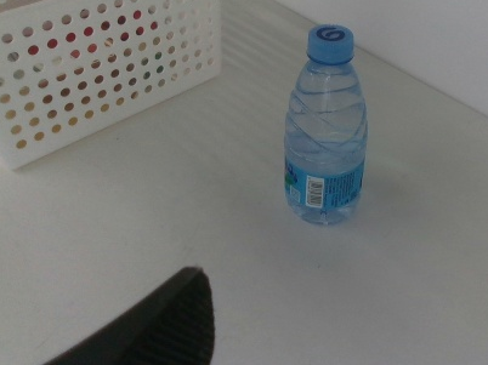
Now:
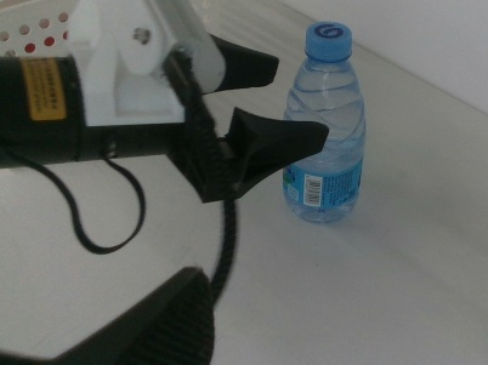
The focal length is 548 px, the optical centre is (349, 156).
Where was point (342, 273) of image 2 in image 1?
[344, 274]
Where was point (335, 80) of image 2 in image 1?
[337, 82]
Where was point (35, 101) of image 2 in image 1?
moved
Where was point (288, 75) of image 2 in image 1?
[290, 77]
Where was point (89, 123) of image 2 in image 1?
moved
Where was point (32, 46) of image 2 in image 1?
[35, 48]
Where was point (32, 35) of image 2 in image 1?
[35, 37]
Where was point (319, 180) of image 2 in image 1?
[321, 181]
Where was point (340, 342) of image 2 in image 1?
[342, 343]
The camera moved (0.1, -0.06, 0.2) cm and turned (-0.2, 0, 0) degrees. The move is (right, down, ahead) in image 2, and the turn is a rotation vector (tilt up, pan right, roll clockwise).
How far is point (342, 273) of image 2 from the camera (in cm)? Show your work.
In image 1: (344, 274)
Lens distortion: small
Without the rotation = (344, 274) rotated by (0.2, 0, 0) degrees = (344, 272)
Disparity in x = 344 - 342 = 2 px, too small to triangulate
Estimated depth ≈ 42.5 cm
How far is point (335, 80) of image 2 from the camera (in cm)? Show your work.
In image 1: (337, 82)
Lens distortion: small
Without the rotation = (337, 82) rotated by (0.2, 0, 0) degrees = (337, 80)
Disparity in x = 337 - 335 = 2 px, too small to triangulate
Estimated depth ≈ 38.2 cm
